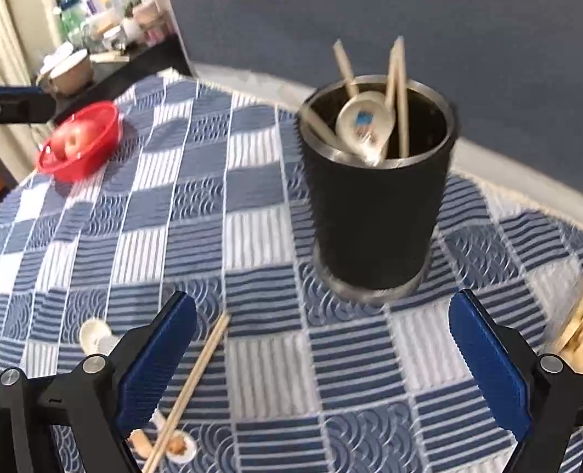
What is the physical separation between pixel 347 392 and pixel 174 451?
0.160m

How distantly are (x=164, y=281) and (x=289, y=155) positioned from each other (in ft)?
0.719

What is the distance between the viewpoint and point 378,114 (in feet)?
0.734

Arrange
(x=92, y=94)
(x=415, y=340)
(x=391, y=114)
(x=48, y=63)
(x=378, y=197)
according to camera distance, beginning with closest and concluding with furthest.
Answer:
(x=378, y=197) → (x=391, y=114) → (x=415, y=340) → (x=92, y=94) → (x=48, y=63)

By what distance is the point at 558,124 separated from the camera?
10.26 inches

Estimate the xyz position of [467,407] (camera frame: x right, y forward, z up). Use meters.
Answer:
(0.137, 0.221, -0.143)

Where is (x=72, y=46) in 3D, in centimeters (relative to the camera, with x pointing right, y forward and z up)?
(-70.6, 76.5, 56.0)

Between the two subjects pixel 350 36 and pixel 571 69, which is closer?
pixel 571 69

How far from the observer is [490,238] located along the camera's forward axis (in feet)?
0.997

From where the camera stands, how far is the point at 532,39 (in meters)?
0.219

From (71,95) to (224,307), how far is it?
2.046 feet

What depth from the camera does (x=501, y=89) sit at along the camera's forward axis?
0.944 feet

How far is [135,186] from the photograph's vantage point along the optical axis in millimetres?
448

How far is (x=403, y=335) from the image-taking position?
27.1cm

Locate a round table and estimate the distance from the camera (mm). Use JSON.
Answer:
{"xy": [264, 188], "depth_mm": 399}

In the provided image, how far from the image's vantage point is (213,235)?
372 millimetres

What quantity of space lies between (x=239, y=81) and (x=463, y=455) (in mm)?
675
